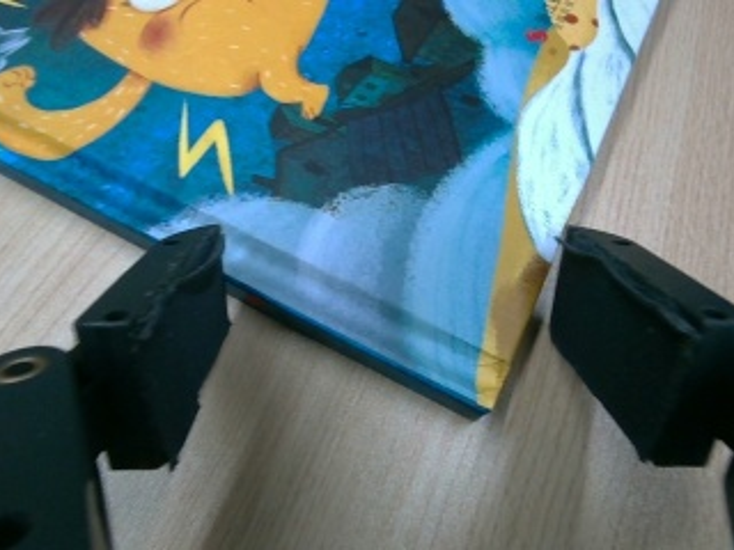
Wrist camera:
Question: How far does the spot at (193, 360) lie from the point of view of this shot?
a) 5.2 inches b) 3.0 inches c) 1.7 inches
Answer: b

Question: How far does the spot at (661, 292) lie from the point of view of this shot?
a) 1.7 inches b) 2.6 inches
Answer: b

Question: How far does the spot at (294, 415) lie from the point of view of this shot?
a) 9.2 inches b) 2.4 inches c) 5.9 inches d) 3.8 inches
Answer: d

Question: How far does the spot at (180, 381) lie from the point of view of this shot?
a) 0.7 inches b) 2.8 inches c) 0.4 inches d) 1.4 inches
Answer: b

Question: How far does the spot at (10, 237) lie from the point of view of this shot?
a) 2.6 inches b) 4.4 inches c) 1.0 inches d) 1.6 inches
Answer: b

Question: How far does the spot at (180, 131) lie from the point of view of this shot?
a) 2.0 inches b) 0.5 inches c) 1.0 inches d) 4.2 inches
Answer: d

